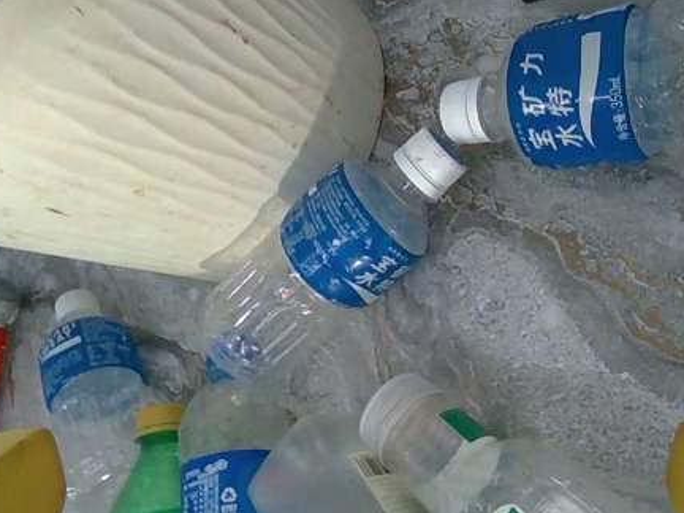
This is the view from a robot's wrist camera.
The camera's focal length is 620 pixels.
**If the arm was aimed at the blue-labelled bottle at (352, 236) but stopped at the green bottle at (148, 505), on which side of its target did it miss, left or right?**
Left.

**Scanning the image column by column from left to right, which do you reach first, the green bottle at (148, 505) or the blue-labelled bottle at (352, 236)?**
The green bottle.

